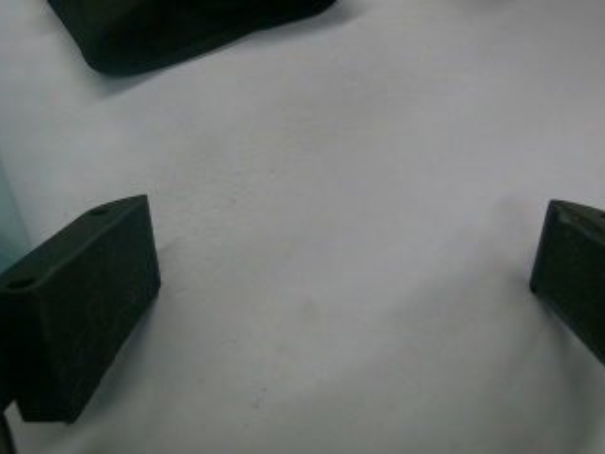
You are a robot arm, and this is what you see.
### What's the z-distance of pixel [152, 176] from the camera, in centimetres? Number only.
11

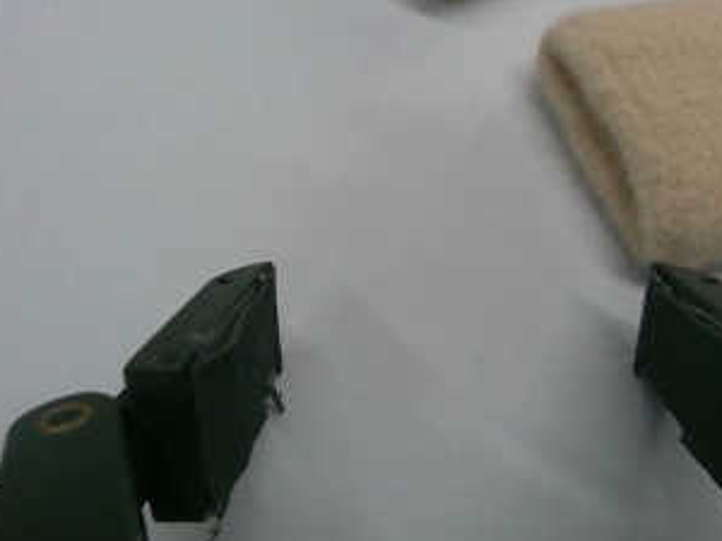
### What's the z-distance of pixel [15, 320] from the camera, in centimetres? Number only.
12

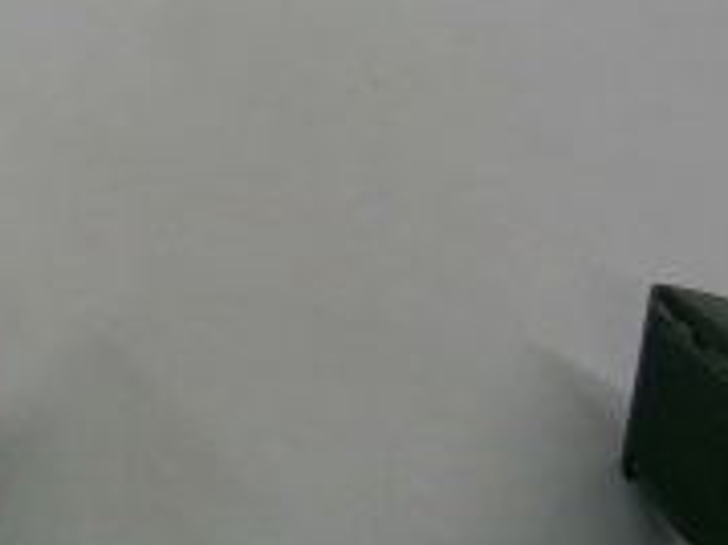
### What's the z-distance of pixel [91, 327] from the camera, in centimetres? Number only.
11

